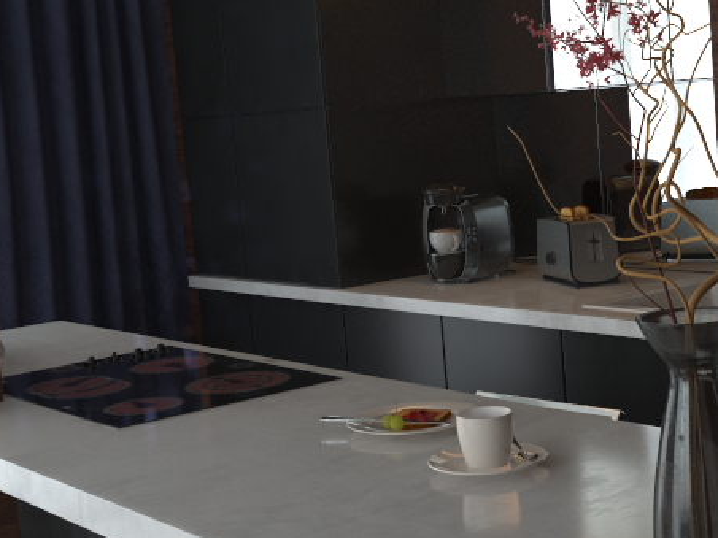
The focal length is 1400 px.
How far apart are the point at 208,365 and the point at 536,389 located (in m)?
0.94

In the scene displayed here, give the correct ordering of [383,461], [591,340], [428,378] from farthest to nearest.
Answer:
[428,378], [591,340], [383,461]

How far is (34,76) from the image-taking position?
4783 millimetres

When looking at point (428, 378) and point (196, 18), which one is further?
point (196, 18)

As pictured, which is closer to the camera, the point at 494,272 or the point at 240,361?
the point at 240,361

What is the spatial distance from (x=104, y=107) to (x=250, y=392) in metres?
2.32

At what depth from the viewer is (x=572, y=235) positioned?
390 centimetres

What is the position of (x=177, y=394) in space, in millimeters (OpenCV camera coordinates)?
(-369, 256, 2913)

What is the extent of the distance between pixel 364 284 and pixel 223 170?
764mm

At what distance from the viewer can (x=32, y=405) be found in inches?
116

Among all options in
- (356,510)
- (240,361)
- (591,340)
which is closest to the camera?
(356,510)

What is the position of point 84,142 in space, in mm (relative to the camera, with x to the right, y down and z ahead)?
(-952, -445, 5000)

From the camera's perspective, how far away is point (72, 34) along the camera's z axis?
486 centimetres

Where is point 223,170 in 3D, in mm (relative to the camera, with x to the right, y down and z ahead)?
(-463, -339, 4876)

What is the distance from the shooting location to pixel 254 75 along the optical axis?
4621 mm

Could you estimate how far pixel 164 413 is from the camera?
2.73 metres

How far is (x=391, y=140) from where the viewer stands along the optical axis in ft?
14.6

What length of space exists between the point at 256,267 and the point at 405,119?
742mm

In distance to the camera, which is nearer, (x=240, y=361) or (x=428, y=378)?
(x=240, y=361)

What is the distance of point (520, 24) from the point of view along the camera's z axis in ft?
13.9

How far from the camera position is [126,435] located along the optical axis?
259 centimetres

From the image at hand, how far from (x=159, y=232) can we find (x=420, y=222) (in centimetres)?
107

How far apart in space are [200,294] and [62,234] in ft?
1.74
